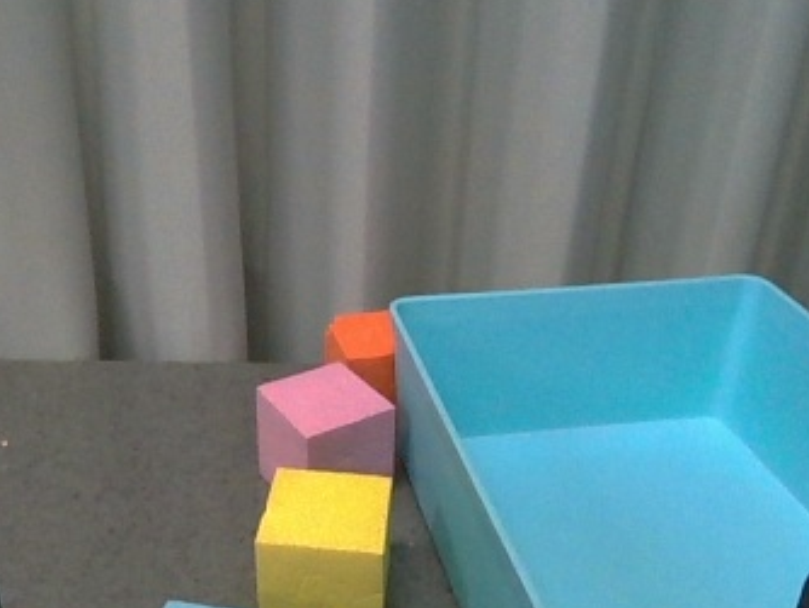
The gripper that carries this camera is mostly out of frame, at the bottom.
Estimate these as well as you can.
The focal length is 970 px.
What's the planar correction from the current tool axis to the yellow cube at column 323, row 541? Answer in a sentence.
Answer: You'd move 2mm to the right and 215mm down.
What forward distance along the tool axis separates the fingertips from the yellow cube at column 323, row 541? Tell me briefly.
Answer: 271mm more.
